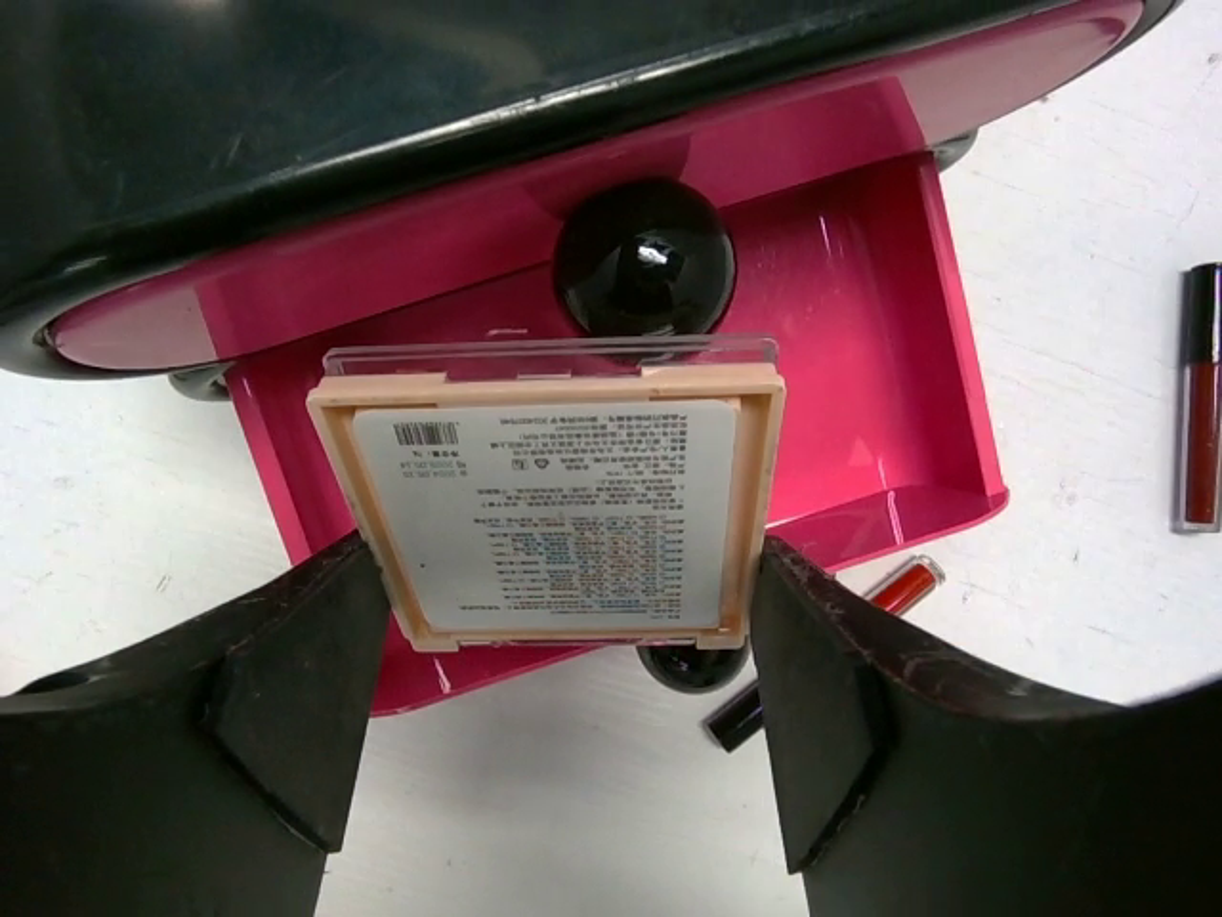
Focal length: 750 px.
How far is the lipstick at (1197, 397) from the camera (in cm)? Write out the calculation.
Actual span ≈ 10.3 cm
Edges: (1197, 268), (1197, 532)
Span in pixels = 532 − 268 = 264 px
Distance from the camera = focal length × actual span ÷ span in pixels = 750 × 10.3 ÷ 264 = 29.3 cm
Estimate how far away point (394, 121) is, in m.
0.089
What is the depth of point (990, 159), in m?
0.286
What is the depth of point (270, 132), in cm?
8.7
